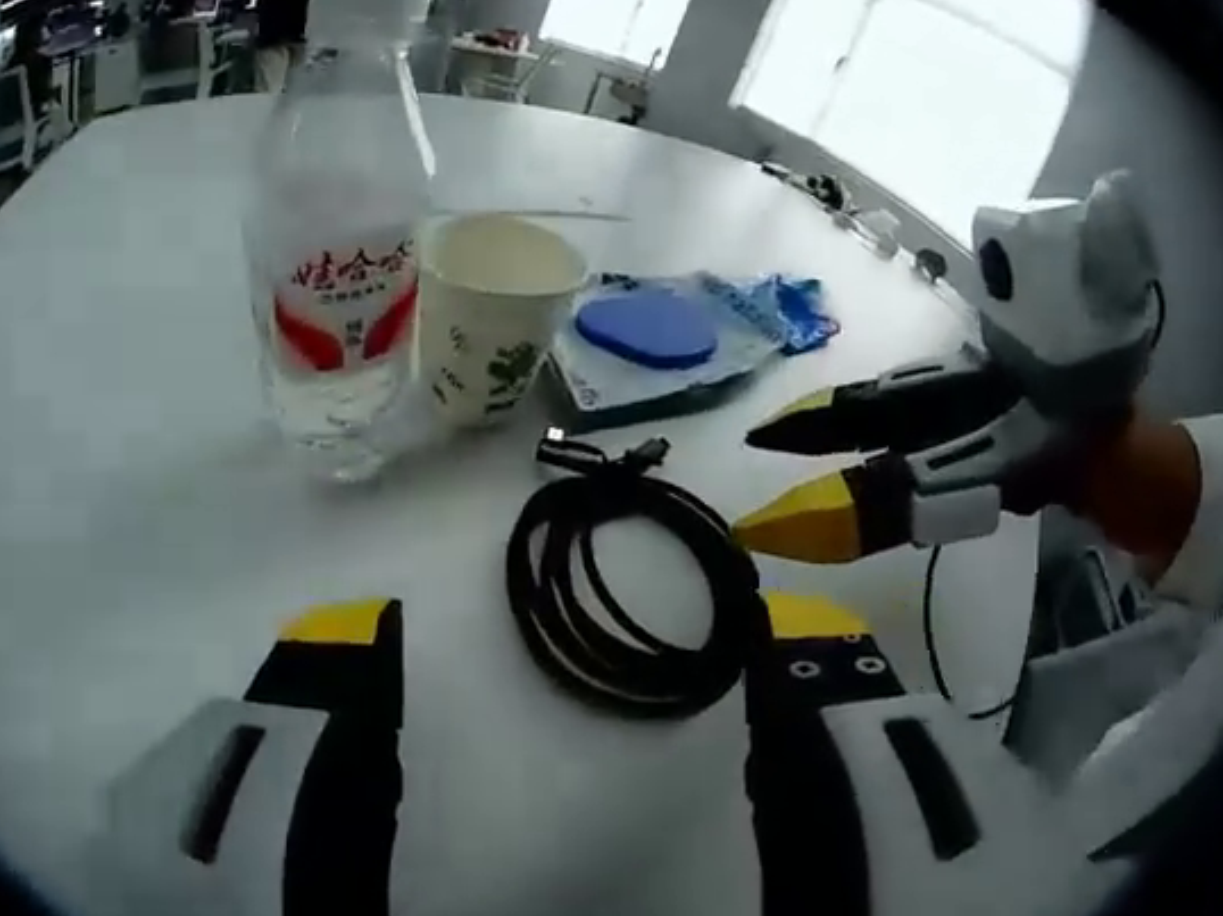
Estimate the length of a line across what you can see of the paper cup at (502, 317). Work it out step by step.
True span ~ 8.9 cm
Endpoints: (502, 214), (502, 412)
Span in the image = 412 - 214 = 198 px
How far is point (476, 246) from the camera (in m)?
0.199
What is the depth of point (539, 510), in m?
0.183
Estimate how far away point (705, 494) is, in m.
0.232
